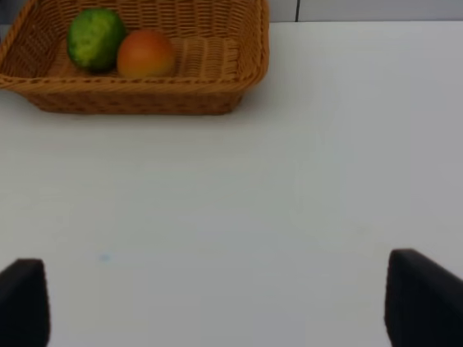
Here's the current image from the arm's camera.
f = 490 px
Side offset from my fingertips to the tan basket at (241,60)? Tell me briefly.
Best guess: 0.044 meters to the right.

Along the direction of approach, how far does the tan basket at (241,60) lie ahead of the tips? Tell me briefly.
Still 0.446 meters.

